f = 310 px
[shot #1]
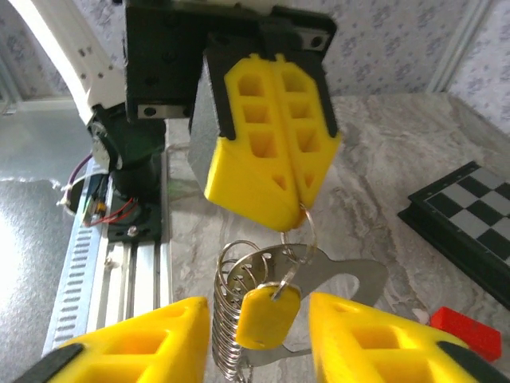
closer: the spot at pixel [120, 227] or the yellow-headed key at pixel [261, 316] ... The yellow-headed key at pixel [261, 316]
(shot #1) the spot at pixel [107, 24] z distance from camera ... 22.8 inches
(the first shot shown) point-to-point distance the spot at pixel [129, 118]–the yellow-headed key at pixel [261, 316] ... 4.6 inches
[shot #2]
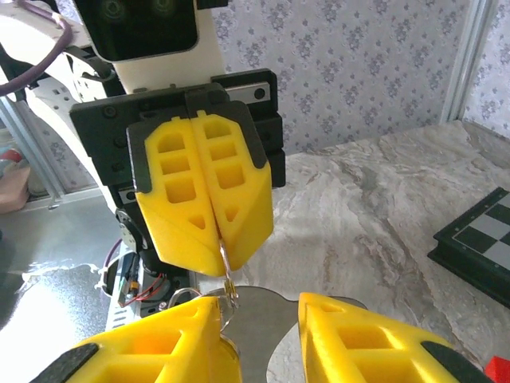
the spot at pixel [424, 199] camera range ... 22.4 inches
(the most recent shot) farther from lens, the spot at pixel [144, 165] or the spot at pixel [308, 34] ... The spot at pixel [308, 34]
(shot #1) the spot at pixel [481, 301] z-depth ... 15.4 inches
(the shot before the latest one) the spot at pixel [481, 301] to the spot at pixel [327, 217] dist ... 8.7 inches
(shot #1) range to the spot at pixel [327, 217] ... 18.6 inches
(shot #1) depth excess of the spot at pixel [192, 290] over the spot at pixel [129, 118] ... 8.5 inches
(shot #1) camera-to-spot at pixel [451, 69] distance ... 31.7 inches
